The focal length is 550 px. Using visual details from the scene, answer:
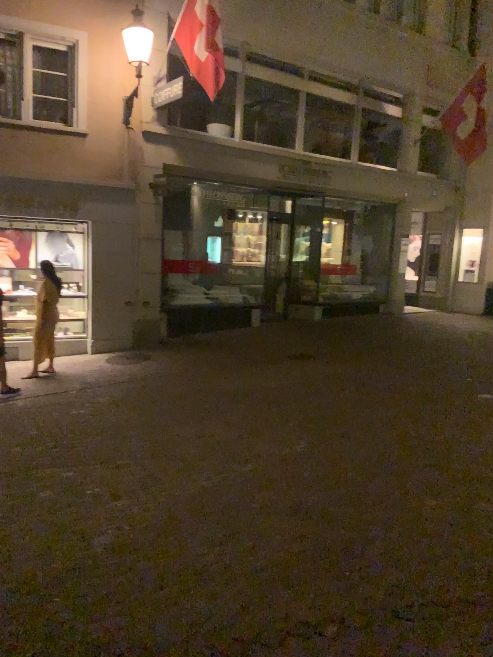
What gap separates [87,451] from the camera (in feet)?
15.1

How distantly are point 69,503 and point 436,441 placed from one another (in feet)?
9.46

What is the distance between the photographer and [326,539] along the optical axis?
3039 mm

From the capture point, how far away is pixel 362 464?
4.11 metres

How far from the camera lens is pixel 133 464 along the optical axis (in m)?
4.28

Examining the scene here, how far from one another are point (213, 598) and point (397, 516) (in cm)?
129

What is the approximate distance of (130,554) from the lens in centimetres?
297

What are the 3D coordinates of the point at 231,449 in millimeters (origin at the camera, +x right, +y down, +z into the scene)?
(-120, 1065, 4559)

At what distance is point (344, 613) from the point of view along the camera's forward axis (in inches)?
94.7

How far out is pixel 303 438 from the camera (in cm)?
475

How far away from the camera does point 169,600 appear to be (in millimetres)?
2557

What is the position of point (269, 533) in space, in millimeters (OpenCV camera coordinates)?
(138, 1214, 3125)

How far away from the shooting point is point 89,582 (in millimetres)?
2734

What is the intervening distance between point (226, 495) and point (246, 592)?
1085 mm

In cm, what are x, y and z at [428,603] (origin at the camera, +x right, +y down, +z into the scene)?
(82, 126, 245)
